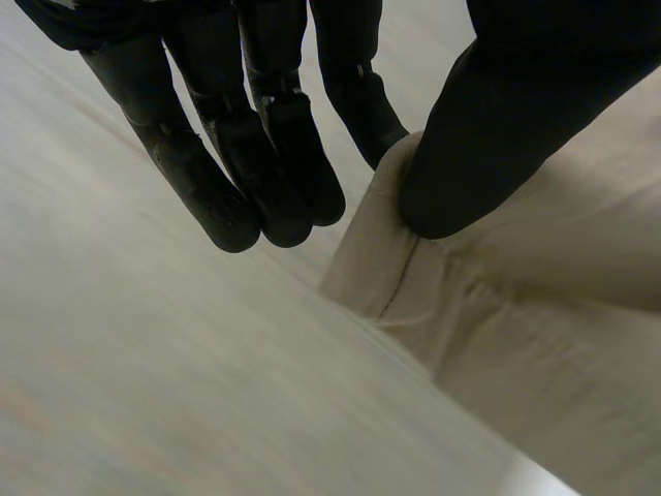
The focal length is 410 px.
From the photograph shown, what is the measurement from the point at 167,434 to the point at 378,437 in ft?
0.885

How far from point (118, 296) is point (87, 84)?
1.011 feet

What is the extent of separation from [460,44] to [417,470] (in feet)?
2.122

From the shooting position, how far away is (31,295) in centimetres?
49.6

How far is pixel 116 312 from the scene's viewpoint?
513mm

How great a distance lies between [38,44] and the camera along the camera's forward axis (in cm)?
57.2

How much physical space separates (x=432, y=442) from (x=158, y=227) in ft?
1.561

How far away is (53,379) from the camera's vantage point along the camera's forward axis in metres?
0.480

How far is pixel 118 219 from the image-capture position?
53.7 centimetres

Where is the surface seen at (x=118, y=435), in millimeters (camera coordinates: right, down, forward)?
(-255, 220, 480)

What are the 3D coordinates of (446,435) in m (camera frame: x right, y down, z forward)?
(0.161, 0.257, 0.563)

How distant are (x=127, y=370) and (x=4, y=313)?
6.31 inches

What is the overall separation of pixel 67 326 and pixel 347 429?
0.379 m

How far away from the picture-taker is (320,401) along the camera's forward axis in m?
0.543

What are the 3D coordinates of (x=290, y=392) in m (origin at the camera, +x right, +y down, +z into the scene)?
(-0.054, 0.187, 0.537)

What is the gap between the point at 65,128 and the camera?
548mm

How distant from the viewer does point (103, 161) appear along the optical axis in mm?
549

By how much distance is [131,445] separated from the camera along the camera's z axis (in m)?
0.480
